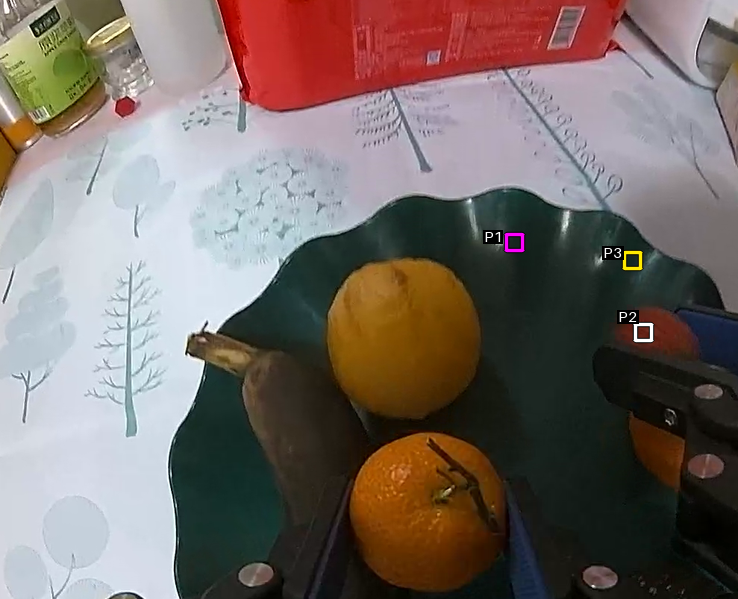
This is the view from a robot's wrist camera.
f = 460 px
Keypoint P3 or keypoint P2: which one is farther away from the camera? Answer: keypoint P3
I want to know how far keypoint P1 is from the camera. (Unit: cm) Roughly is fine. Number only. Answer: 19
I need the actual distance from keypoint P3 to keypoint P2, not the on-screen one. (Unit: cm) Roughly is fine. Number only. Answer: 7
